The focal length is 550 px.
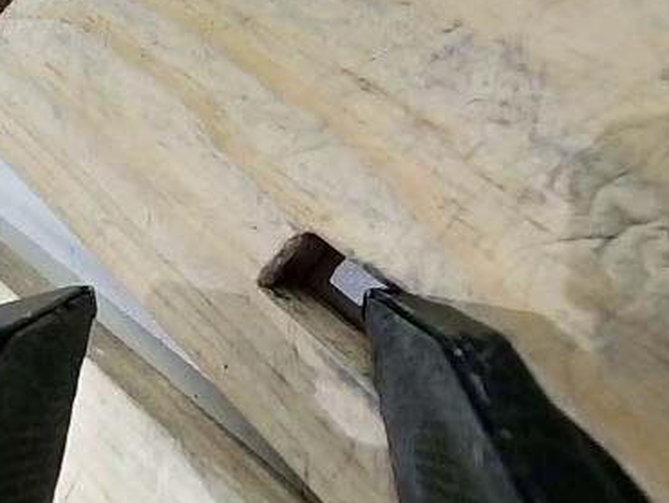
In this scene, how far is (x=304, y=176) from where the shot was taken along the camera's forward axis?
0.11 metres

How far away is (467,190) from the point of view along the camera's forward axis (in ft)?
0.33

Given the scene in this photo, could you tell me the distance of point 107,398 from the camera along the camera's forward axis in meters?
0.10

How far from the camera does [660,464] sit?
0.264ft

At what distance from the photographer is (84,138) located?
4.77 inches

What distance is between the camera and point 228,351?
0.10 meters

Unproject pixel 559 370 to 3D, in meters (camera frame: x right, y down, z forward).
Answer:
(0.032, 0.017, 0.085)

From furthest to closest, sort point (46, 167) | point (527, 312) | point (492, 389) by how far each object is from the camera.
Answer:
point (46, 167)
point (527, 312)
point (492, 389)

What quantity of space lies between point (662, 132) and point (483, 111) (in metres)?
0.03

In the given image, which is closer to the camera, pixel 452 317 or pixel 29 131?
pixel 452 317

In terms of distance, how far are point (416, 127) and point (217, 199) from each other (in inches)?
1.59

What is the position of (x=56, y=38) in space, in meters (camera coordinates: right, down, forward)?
(-0.068, -0.053, 0.128)

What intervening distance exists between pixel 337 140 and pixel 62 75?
7.2 centimetres

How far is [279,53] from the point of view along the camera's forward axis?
0.369 feet

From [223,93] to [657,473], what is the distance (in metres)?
0.10

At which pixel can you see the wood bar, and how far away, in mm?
[138,496], 103 mm

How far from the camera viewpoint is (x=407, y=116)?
10.4cm

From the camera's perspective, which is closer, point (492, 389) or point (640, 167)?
point (492, 389)
